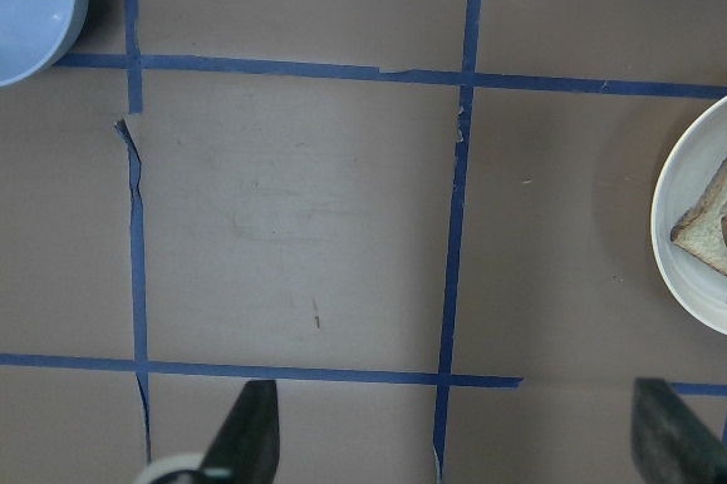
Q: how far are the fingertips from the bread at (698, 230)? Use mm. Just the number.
342
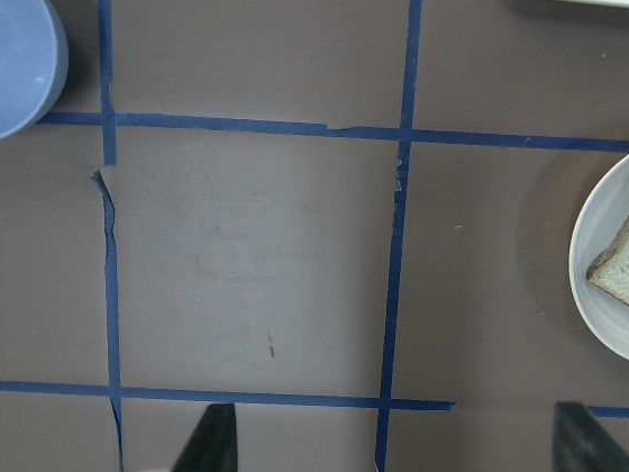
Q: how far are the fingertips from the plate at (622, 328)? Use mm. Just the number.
370
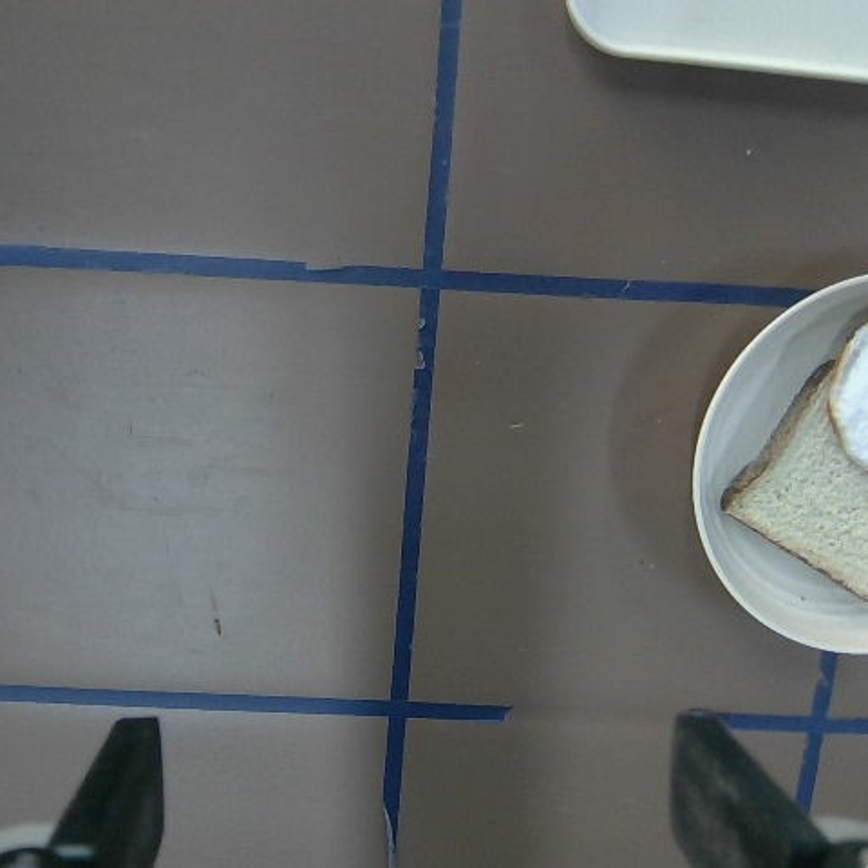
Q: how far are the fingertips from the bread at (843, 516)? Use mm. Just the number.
371
